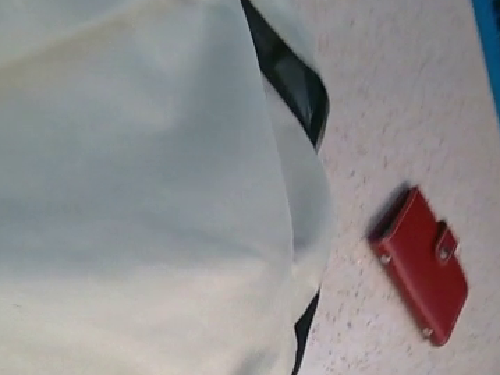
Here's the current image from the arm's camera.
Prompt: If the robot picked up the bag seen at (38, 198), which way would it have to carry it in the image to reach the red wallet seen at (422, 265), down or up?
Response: down

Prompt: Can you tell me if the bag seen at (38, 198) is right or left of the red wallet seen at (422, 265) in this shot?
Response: left

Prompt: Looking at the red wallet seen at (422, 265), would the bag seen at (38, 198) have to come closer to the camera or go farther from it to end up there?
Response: farther

